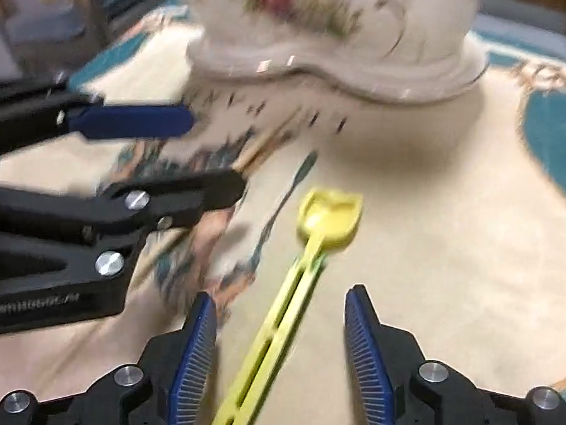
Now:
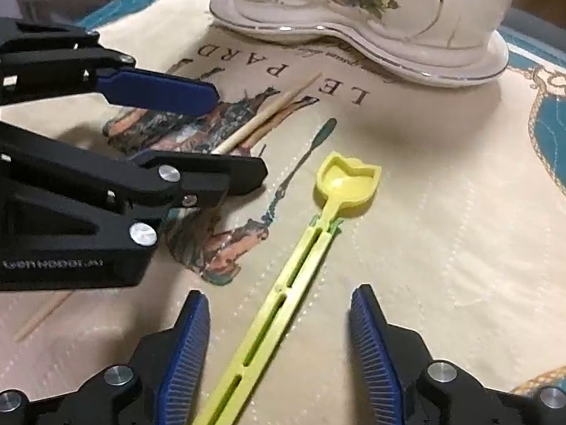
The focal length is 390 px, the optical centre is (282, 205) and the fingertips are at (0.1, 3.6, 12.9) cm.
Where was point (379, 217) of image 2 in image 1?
[363, 246]
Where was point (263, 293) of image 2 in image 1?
[252, 336]
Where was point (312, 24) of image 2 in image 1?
[284, 58]
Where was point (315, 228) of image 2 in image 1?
[299, 267]
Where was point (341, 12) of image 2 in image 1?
[309, 43]
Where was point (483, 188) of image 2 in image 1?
[469, 202]
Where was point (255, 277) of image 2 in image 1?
[244, 322]
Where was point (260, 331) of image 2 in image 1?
[250, 372]
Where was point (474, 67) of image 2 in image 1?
[451, 76]
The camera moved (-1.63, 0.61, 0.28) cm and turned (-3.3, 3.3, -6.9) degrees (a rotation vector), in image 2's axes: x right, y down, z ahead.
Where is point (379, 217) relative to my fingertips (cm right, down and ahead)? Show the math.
Match in image 1: (363, 246)
Lens distortion: small
Without the rotation = (363, 246) rotated by (3.3, -3.3, 6.9) degrees = (335, 231)
Disparity in x = 335 - 379 = -44 px
Pixels from centre = 335 - 282 = 53 px
Depth = (focal length * move right - pixels from centre * move ahead) / disparity = (390 * (-1.63) - 53 * 0.28) / (-44) = (-635.7 - 14.84) / (-44) = -650.54 / (-44) = 14.8 cm
Right of the camera = (x - centre x) * depth / focal length = (379 - 282) * 14.8 / 390 = 3.7 cm
Down from the camera = (y - centre y) * depth / focal length = (217 - 205) * 14.8 / 390 = 0.5 cm
Offset = (right, down, depth) - fingertips = (3.7, 0.5, 14.8) - (0.1, 3.6, 12.9) = (3.6, -3.1, 1.9) cm
Between the fingers? no
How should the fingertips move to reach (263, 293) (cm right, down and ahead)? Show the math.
Match in image 1: (252, 336)
Lens distortion: small
Without the rotation = (252, 336) rotated by (3.3, -3.3, 6.9) degrees = (216, 307)
Disparity in x = 216 - 263 = -47 px
Pixels from centre = 216 - 282 = -66 px
Depth = (focal length * move right - pixels from centre * move ahead) / disparity = (390 * (-1.63) - (-66) * 0.28) / (-47) = (-635.7 - (-18.48)) / (-47) = -617.22 / (-47) = 13.1 cm
Right of the camera = (x - centre x) * depth / focal length = (263 - 282) * 13.1 / 390 = -0.6 cm
Down from the camera = (y - centre y) * depth / focal length = (293 - 205) * 13.1 / 390 = 3.0 cm
Offset = (right, down, depth) - fingertips = (-0.6, 3.0, 13.1) - (0.1, 3.6, 12.9) = (-0.7, -0.6, 0.2) cm
Between the fingers? yes
